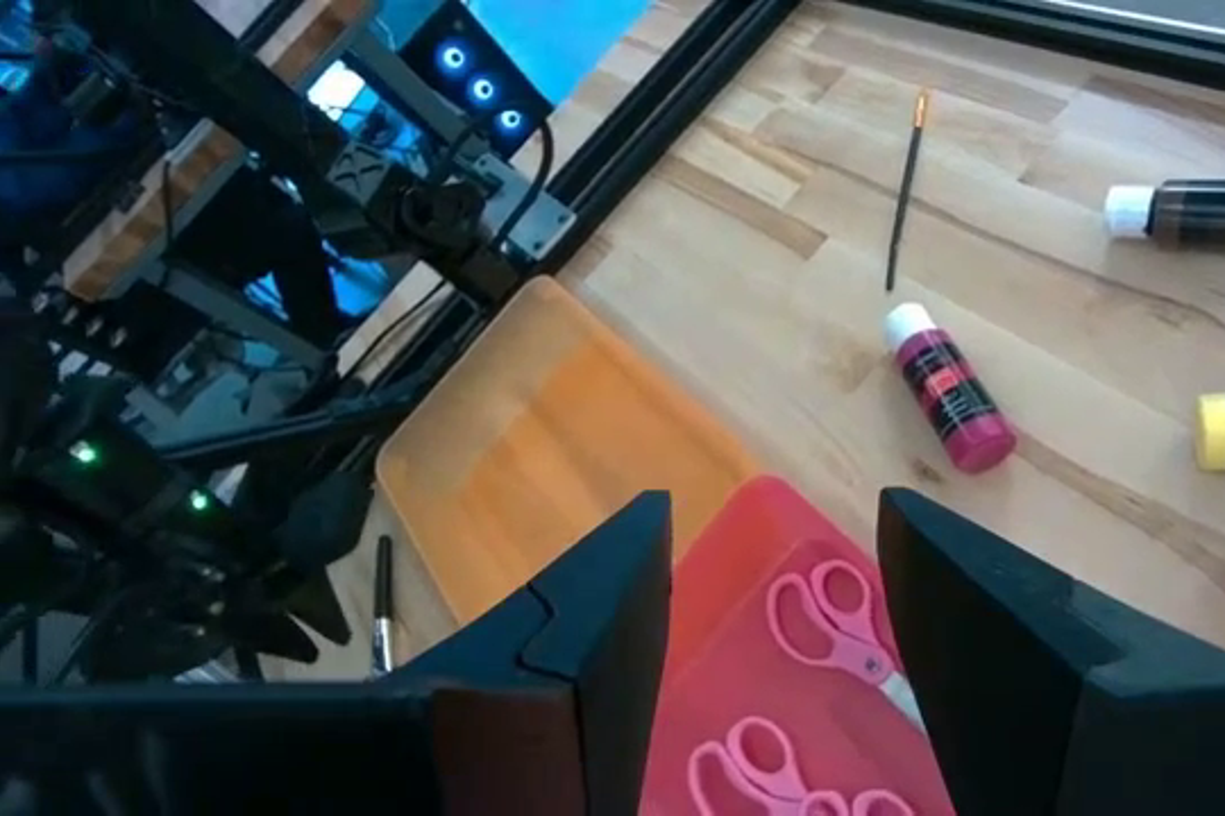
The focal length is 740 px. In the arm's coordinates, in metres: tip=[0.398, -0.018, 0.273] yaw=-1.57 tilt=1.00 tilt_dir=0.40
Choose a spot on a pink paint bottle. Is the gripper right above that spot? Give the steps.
Pink paint bottle: at (978, 438)
Spot straight below the gripper: (1082, 727)
Error right in the image ≈ -0.015 m
Error up in the image ≈ 0.129 m
Image right, in the arm's axes = (cos(yaw), sin(yaw)) = (cos(-1.57), sin(-1.57)) = (0.001, -1.000)
Image up, in the arm's axes = (-sin(yaw), cos(yaw)) = (1.000, 0.001)
Move = error right · image right + error up · image up = -0.015 · (0.001, -1.000) + 0.129 · (1.000, 0.001) = (0.129, 0.015) m
New position = tip + move = (0.398, -0.018) + (0.129, 0.015) = (0.527, -0.003) m
Distance to move = √(0.129² + 0.015²) = 0.130 m
Lined up (within 0.02 m)? 0.130 ≥ 0.02, so no
